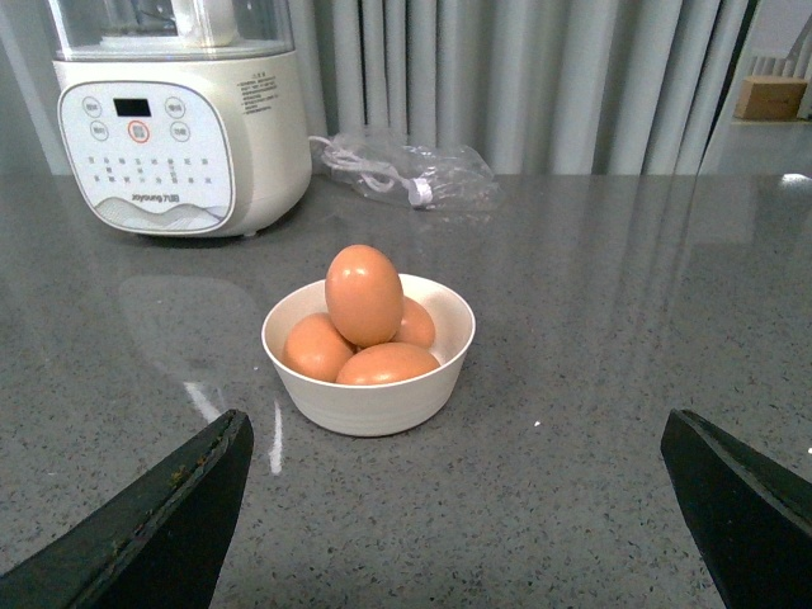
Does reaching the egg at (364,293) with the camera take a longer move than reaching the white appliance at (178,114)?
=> no
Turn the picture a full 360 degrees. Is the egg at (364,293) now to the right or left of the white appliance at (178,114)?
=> right
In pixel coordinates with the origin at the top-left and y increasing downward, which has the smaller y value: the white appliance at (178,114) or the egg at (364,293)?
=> the white appliance
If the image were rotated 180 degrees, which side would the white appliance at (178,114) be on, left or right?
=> right
